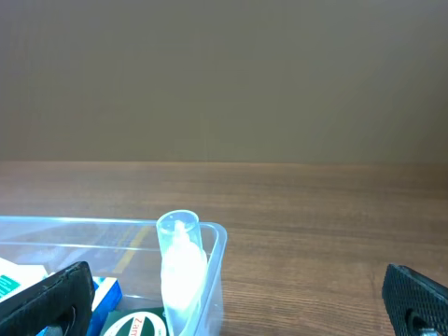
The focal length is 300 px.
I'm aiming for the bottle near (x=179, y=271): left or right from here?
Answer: Left, as far as I can tell.
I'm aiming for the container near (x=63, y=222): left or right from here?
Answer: Left, as far as I can tell.
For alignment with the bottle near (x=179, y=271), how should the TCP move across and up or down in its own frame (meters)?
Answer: Move the gripper 0.048 m left and 0.084 m down.
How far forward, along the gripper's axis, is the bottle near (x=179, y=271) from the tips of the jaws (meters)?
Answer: Approx. 0.091 m.
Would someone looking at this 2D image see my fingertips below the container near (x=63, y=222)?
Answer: Yes.
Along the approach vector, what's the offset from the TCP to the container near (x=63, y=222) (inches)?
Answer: 7.1 in from the fingertips.
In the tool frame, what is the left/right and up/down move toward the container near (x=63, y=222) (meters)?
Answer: Go 0.188 m left and 0.107 m down.
